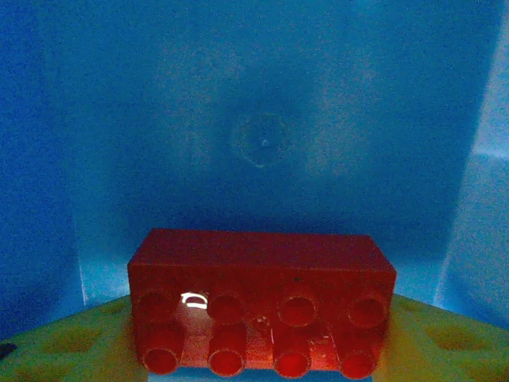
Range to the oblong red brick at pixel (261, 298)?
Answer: 7.3 cm
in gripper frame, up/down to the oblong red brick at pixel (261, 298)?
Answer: Up by 1.8 cm
